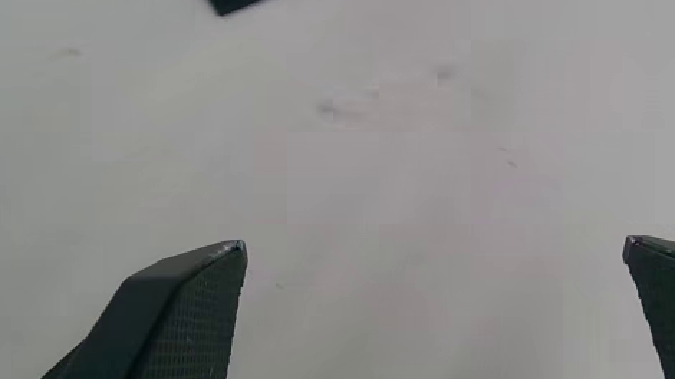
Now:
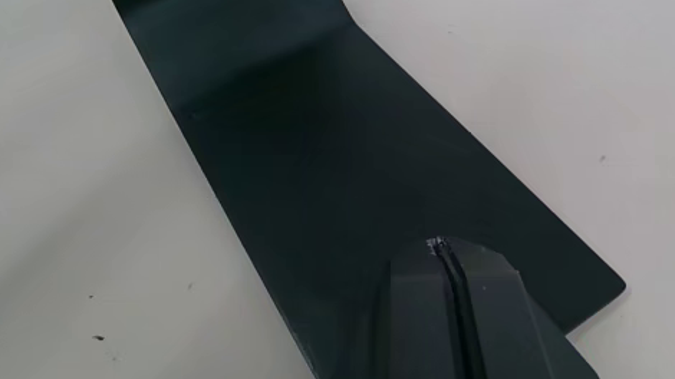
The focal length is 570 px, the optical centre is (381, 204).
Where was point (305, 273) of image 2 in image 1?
out of view
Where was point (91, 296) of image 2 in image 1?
out of view
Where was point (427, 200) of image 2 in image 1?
out of view
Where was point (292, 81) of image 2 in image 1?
out of view
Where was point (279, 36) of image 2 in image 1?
out of view
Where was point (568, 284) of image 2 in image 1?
out of view
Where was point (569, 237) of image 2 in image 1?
out of view
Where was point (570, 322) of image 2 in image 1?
out of view
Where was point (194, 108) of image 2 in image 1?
out of view
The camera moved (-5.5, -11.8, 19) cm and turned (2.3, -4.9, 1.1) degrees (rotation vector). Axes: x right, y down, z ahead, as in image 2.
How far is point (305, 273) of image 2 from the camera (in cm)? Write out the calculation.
Match in image 1: out of view, so can't triangulate
Depth ~ 10.3 cm
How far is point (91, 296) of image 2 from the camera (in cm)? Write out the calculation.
Match in image 1: out of view, so can't triangulate
Depth ~ 10.5 cm
